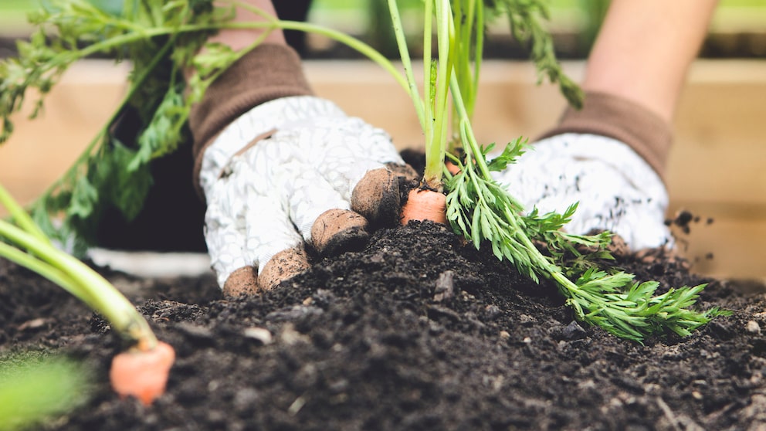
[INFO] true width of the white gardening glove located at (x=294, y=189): 0.103 m
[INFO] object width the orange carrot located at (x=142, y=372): 0.026 m
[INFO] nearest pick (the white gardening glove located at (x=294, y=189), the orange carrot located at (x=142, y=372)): the orange carrot
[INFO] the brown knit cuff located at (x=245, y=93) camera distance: 0.504 m
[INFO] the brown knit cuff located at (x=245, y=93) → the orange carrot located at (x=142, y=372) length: 0.214 m
